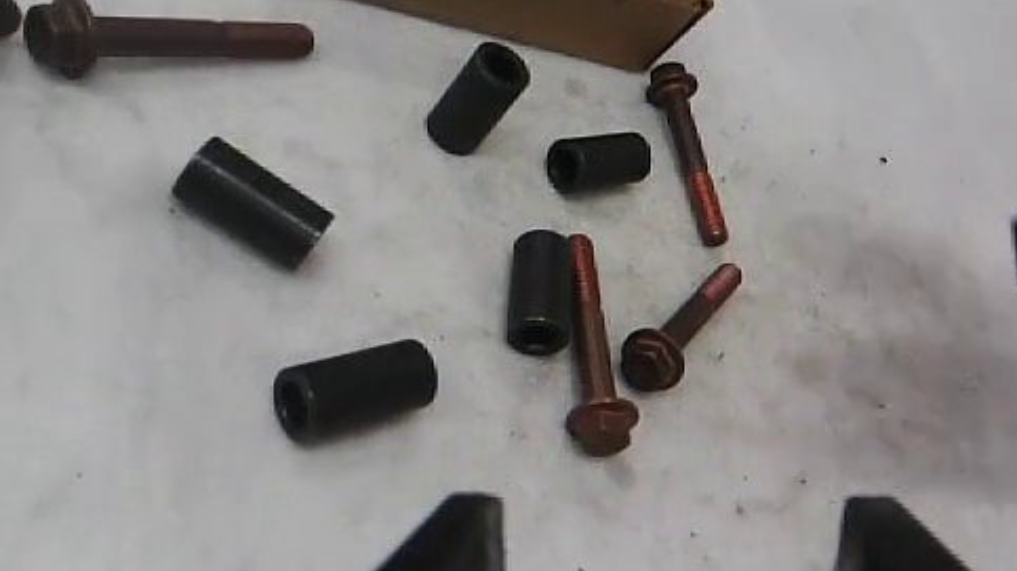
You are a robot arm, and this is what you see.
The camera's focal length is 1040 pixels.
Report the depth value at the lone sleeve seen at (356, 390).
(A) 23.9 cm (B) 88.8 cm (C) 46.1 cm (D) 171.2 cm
A
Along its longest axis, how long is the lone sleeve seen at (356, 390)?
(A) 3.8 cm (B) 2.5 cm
A
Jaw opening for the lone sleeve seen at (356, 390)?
1.8 cm
